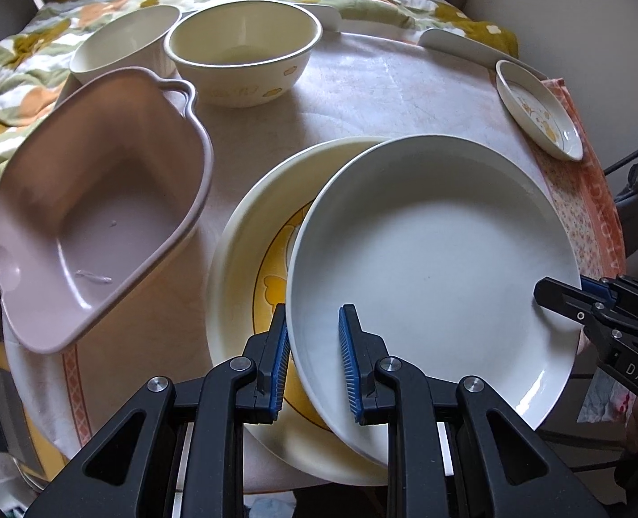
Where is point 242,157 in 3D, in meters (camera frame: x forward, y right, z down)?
(0.172, -0.051, -0.068)

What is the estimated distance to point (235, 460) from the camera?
0.05 m

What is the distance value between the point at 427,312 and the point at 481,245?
5.5cm

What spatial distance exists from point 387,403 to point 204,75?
0.609ft

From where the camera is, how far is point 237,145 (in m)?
0.17

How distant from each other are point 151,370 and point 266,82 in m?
0.19

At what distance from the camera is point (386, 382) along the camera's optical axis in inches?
2.90

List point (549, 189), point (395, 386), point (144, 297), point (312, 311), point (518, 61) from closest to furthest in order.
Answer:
point (395, 386), point (312, 311), point (144, 297), point (549, 189), point (518, 61)

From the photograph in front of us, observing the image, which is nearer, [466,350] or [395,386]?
[395,386]

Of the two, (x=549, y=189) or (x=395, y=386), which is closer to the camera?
(x=395, y=386)

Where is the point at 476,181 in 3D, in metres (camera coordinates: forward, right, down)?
(0.143, 0.096, -0.045)

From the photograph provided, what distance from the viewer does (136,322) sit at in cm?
13.3

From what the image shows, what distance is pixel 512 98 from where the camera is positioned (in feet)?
0.72

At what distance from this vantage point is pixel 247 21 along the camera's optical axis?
16.0cm

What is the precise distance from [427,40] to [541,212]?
0.26 meters

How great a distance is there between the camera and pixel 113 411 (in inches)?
4.51

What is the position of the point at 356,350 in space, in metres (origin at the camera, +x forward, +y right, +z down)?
(0.087, 0.012, 0.030)

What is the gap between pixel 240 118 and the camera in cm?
18.0

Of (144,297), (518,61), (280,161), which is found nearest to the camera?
(144,297)

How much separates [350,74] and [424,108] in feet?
0.25

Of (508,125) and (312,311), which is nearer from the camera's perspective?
(312,311)

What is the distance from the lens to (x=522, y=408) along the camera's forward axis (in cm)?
10.1

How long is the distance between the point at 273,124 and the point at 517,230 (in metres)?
0.18
